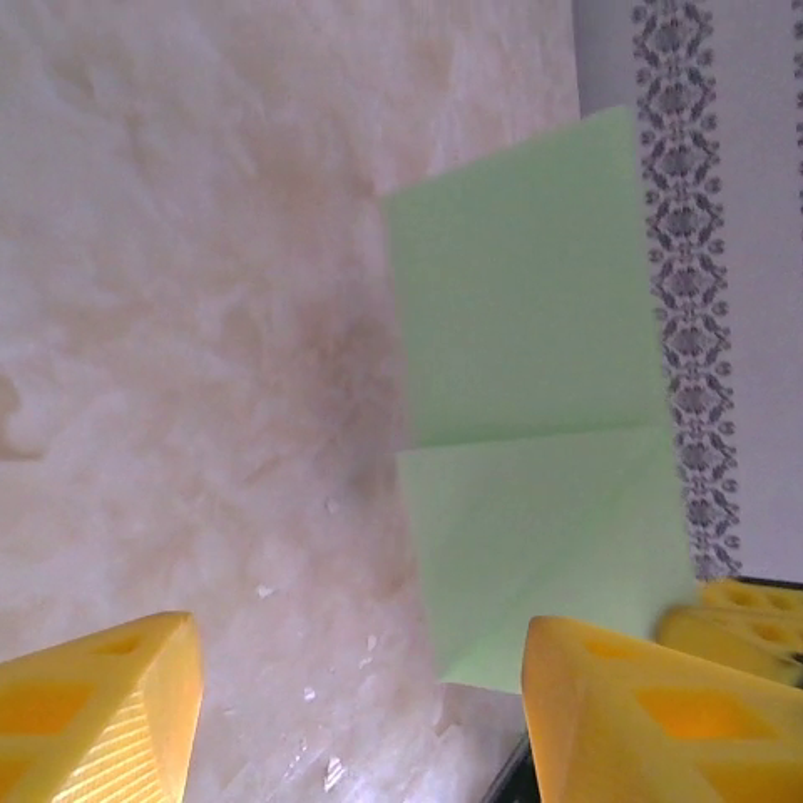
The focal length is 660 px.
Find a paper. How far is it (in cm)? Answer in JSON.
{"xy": [541, 484], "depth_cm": 22.7}
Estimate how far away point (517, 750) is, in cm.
45.2
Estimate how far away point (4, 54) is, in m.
0.18
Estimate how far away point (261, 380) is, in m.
0.26
